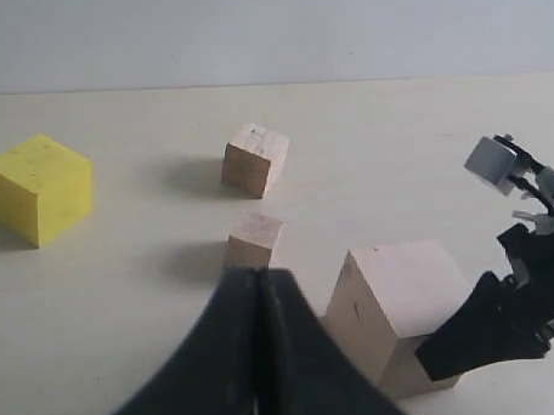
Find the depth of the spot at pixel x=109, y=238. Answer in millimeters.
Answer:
Close to 521 mm.
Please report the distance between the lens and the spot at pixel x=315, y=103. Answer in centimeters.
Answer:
Maybe 75.9 cm.
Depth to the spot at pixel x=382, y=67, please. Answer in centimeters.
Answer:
Somewhere near 82.8 cm.
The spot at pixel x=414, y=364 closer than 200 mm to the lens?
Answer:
Nope
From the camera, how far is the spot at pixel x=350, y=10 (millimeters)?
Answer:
Its depth is about 738 mm.
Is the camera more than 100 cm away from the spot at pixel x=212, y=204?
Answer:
Nope
